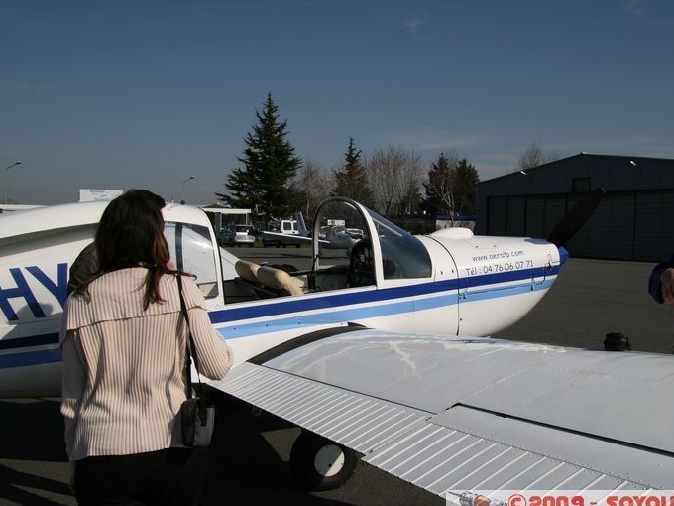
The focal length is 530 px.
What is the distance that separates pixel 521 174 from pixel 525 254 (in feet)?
105

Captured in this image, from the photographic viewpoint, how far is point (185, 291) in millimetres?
1753

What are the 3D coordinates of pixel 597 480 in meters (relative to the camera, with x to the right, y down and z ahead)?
(0.83, 0.72, 1.65)

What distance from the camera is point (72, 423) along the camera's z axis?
1720 millimetres

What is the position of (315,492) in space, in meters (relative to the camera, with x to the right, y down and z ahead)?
(-0.14, 1.56, 3.45)

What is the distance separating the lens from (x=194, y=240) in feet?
12.6

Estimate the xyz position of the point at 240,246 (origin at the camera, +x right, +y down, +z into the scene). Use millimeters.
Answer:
(-6798, -455, 37635)

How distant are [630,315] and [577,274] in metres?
10.1

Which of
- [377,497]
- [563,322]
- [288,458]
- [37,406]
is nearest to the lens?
[377,497]

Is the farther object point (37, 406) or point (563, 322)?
point (563, 322)

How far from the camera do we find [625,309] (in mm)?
11044

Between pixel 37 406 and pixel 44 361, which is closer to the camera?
pixel 44 361

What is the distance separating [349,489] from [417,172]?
53.2 m

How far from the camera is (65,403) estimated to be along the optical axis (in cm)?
175

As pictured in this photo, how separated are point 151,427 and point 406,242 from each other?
3.61 metres

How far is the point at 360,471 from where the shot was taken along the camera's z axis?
12.4 ft

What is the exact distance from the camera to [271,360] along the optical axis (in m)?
3.78

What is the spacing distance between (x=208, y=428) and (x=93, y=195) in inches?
781

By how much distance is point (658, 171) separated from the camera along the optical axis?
91.8 feet

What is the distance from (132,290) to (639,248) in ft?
109

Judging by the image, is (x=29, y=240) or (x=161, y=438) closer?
(x=161, y=438)

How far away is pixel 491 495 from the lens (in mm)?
1687

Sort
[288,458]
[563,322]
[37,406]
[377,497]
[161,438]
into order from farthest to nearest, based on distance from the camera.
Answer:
[563,322], [37,406], [288,458], [377,497], [161,438]
